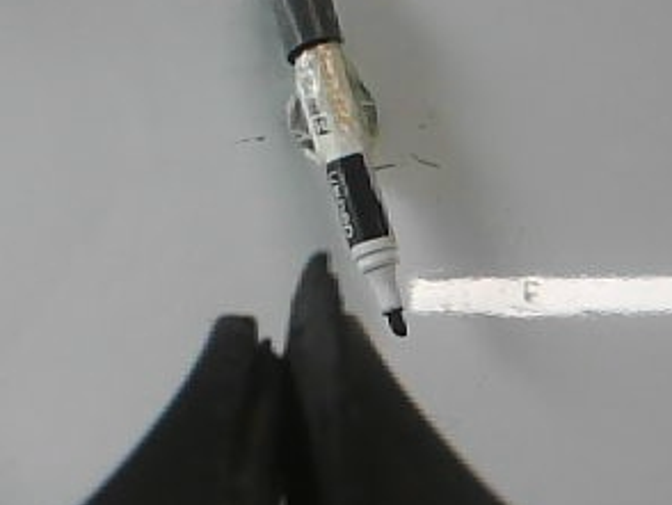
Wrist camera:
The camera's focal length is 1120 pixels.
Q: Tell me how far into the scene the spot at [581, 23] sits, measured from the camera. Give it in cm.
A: 39
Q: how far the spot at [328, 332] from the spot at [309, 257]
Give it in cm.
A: 26
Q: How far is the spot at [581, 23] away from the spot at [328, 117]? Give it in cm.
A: 10
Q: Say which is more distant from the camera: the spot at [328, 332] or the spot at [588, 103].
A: spot at [588, 103]
